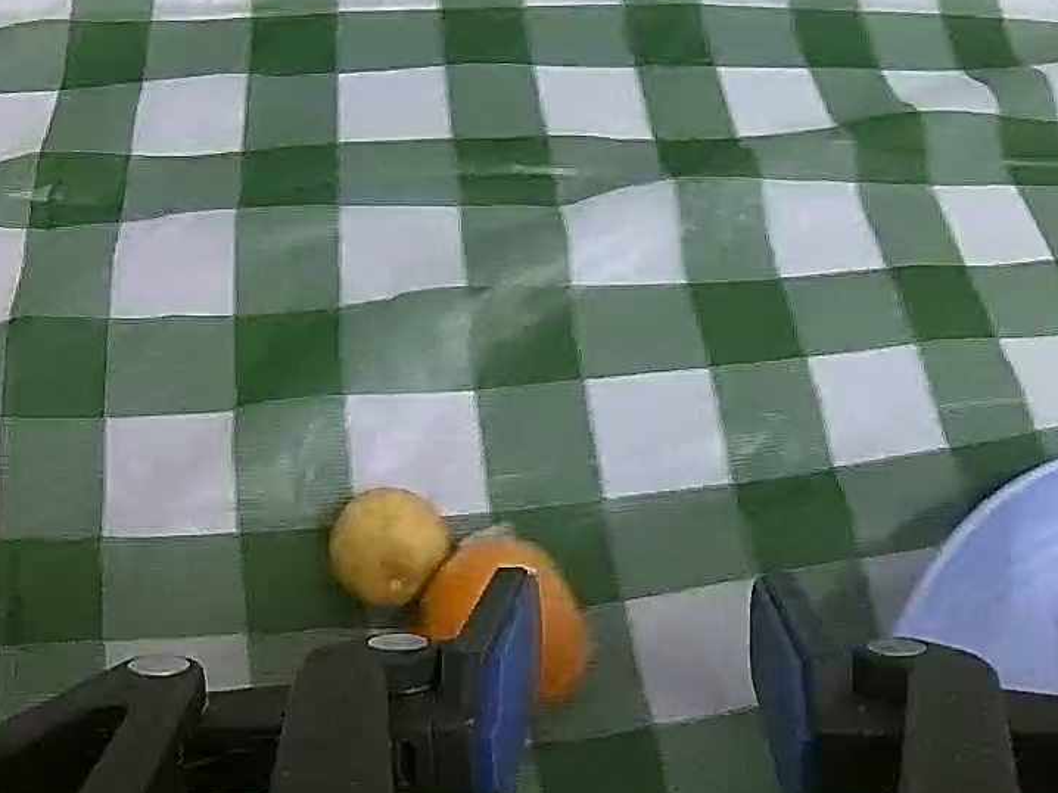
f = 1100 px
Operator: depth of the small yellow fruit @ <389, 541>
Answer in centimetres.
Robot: It's 23.0 centimetres away.
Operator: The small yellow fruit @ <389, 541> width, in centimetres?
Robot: Around 2.4 centimetres, I'd say.
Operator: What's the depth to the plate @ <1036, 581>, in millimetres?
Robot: 264 millimetres or so.
